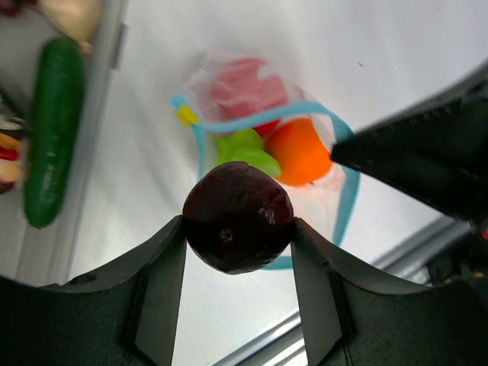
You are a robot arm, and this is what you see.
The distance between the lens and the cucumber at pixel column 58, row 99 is 0.250 m.
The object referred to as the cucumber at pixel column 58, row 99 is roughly 0.170 m long.
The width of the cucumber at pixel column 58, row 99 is 0.036 m.
